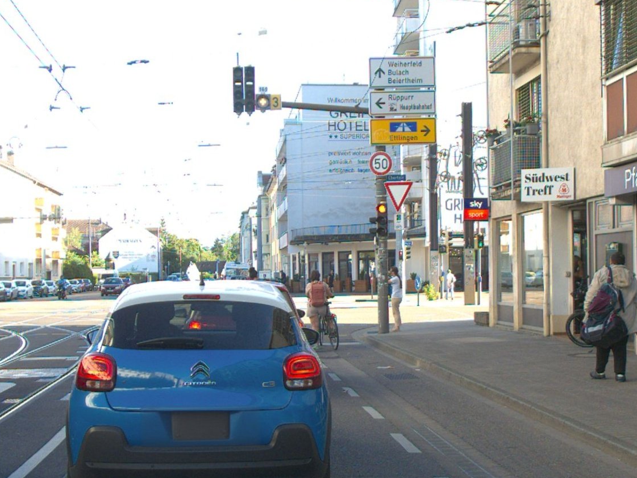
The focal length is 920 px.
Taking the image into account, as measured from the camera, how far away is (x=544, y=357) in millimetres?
14751

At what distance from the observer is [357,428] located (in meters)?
9.58

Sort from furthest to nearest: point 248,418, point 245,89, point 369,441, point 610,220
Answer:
point 245,89, point 610,220, point 369,441, point 248,418

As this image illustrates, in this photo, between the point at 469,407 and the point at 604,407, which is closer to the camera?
the point at 604,407

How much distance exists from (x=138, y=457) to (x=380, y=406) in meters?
6.04

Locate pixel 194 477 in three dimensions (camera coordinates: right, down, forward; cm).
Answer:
(-74, 135, 537)

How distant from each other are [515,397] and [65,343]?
12.6m

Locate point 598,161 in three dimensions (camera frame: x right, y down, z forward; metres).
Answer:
(5.04, -1.32, 16.66)

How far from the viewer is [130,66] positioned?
18.2m

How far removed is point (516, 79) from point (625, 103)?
7280 mm

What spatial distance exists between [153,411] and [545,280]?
14.7 m

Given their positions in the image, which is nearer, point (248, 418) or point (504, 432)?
point (248, 418)

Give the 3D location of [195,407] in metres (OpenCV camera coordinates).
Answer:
(-0.74, 0.97, 5.47)

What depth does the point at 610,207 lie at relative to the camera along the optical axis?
16458 mm

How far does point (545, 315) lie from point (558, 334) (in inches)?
18.6

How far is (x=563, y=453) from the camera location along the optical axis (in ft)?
25.7

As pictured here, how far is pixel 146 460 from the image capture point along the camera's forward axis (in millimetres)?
5399

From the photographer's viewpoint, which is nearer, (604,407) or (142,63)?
(604,407)

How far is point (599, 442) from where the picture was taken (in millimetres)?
8246

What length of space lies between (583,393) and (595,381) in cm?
117

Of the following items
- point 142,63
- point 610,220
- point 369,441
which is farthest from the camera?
point 142,63

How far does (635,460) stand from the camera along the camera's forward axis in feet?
24.7

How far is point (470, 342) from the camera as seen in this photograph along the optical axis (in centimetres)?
1809
